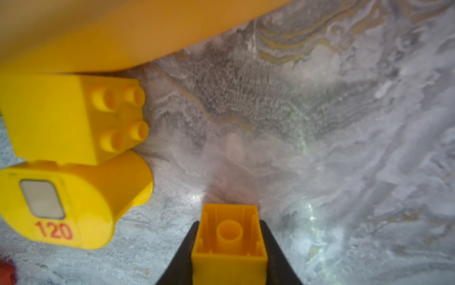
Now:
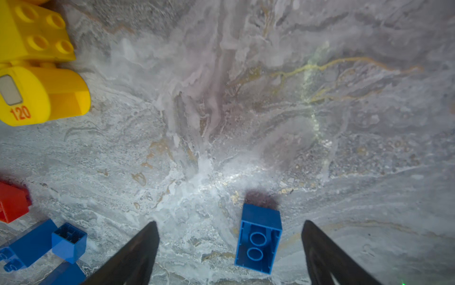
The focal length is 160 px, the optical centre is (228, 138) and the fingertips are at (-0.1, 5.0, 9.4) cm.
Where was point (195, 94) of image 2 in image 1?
[316, 218]
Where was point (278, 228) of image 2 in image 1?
out of view
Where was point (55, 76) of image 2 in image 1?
[119, 175]
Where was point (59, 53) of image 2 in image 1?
[131, 141]
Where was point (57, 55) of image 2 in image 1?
[129, 147]
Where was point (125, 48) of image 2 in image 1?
[229, 145]
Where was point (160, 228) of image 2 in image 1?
out of view
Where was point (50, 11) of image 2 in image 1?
[129, 80]
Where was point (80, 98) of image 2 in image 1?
[141, 195]
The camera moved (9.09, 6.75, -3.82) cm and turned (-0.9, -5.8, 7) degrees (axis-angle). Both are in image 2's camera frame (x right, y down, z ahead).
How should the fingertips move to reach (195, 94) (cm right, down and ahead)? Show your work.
Same point in image 1: (316, 218)
Lens distortion: small
With the camera's turn undone = (316, 218) rotated by (0.9, 5.8, -7) degrees = (347, 207)
Shift in x = 347 - 195 = 152 px
Pixels from centre = 347 - 228 = 119 px
Depth = (focal length * move right - pixels from centre * move ahead) / shift = (160 * 9.09 - 119 * (-3.82)) / 152 = (1454.4 - (-454.58)) / 152 = 1908.98 / 152 = 12.6 cm
Right of the camera: about -2.6 cm
Down from the camera: about -3.2 cm
From the fingertips = (right, down, depth) - fingertips = (-2.6, -3.2, 12.6) - (-0.1, 5.0, 9.4) = (-2.5, -8.2, 3.2) cm
Is that point where the fingertips would close? no
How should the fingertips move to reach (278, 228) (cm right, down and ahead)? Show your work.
Same point in image 1: out of view, so can't triangulate
Estimated depth: about 12.1 cm
Right of the camera: about 3.8 cm
Down from the camera: about 6.4 cm
From the fingertips = (right, down, depth) - fingertips = (3.8, 6.4, 12.1) - (-0.1, 5.0, 9.4) = (3.9, 1.4, 2.7) cm
Is that point where the fingertips would close? no
